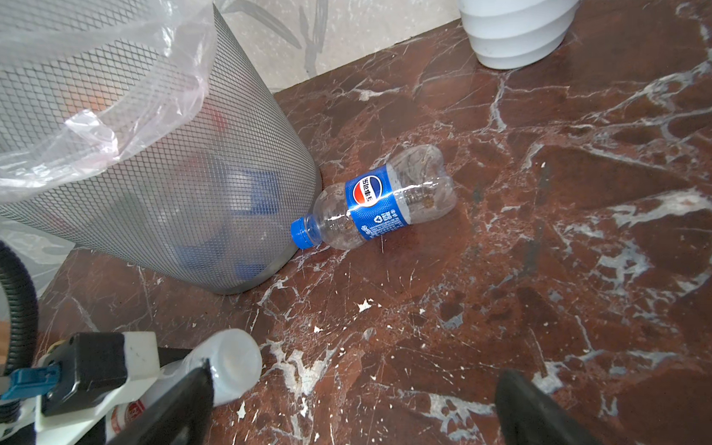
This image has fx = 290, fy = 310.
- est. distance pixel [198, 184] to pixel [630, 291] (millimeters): 315
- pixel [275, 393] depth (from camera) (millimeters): 253
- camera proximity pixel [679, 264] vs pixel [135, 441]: pixel [135, 441]
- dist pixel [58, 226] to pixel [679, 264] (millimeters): 406
